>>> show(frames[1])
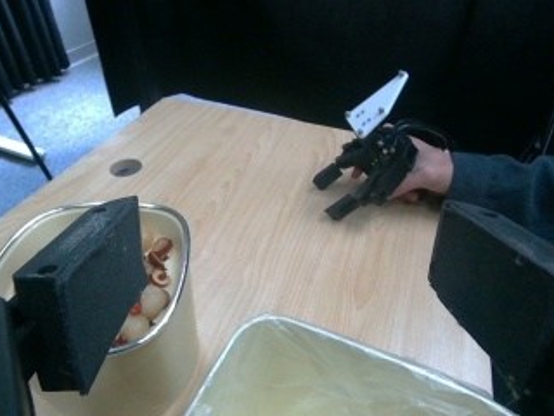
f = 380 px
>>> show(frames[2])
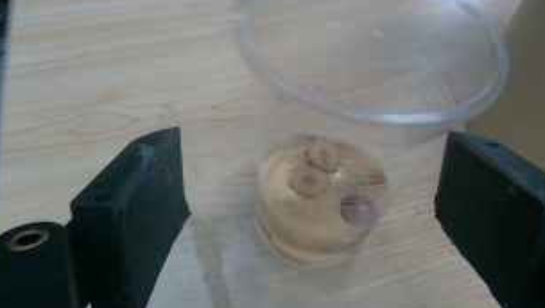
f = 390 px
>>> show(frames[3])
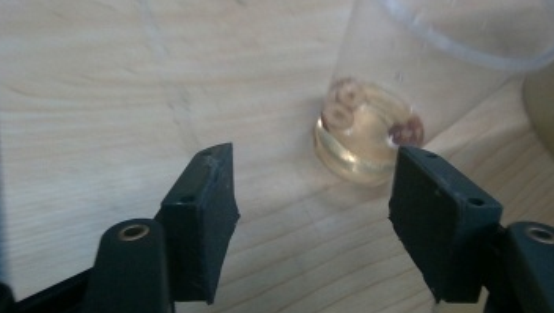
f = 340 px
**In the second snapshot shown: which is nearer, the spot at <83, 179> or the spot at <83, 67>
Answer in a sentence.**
Comparing the spot at <83, 179> and the spot at <83, 67>, the smaller distance from the camera belongs to the spot at <83, 179>.

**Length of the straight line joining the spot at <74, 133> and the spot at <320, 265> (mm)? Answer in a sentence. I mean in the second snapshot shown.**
The 3D distance between the spot at <74, 133> and the spot at <320, 265> comes to 132mm.

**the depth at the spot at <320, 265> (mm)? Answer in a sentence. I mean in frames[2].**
The camera sees the spot at <320, 265> at a depth of 159mm.

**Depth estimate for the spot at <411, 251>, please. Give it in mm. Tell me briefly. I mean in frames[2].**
The depth at the spot at <411, 251> is 165mm.

